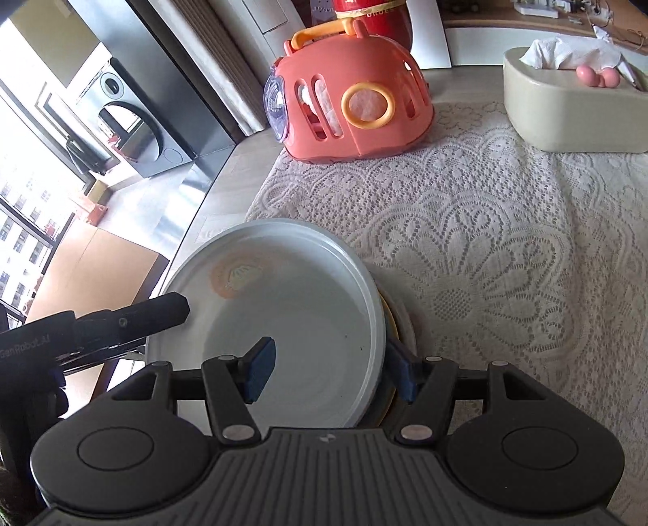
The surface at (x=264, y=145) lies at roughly 51.3 inches from the camera.
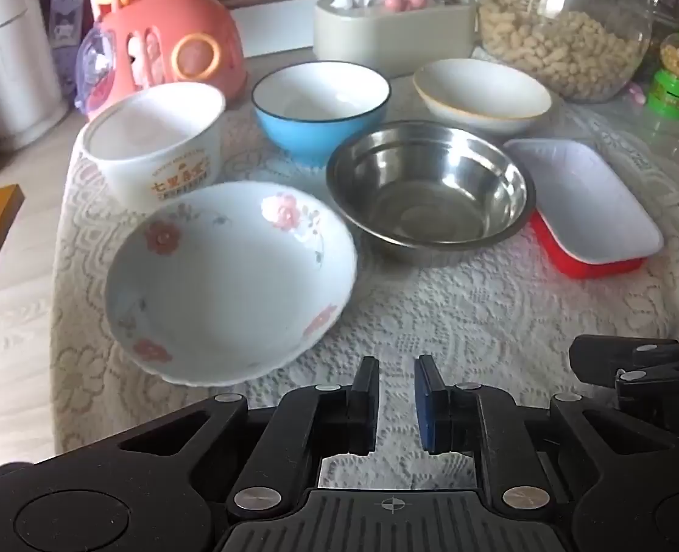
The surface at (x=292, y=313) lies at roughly 12.9 inches from the camera.
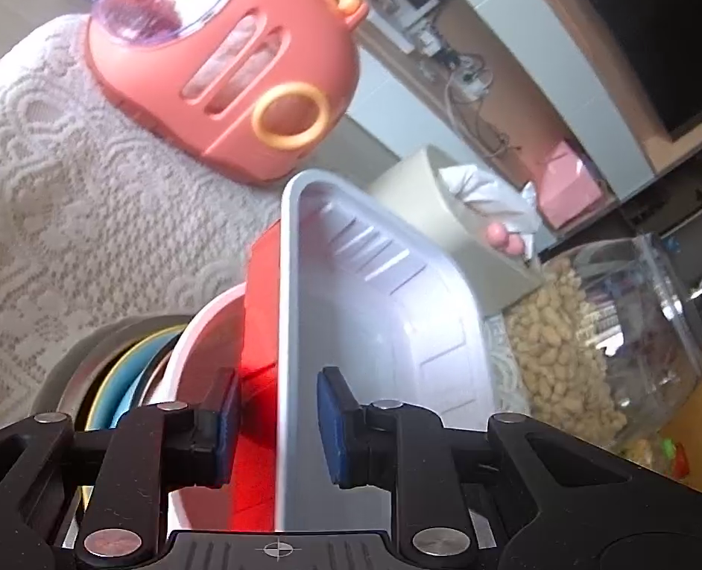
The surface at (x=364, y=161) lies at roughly 68.6 inches from the camera.
